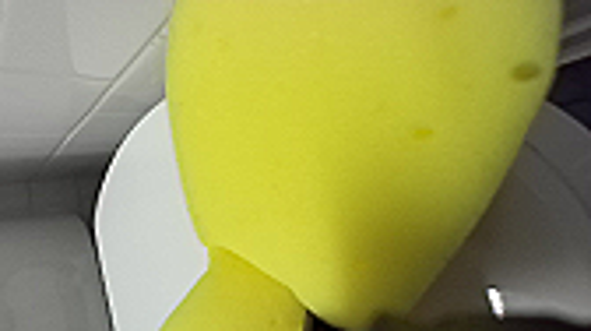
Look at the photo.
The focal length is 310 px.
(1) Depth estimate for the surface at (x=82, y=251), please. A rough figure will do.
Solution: 49 cm.
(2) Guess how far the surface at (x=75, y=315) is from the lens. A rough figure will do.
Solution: 45 cm.
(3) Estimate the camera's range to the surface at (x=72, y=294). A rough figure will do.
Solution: 46 cm.
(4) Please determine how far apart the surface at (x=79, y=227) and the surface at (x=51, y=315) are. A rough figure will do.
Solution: 13 cm.
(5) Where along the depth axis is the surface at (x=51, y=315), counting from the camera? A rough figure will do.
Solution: 44 cm.
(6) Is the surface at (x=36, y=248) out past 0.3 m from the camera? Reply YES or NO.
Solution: YES.
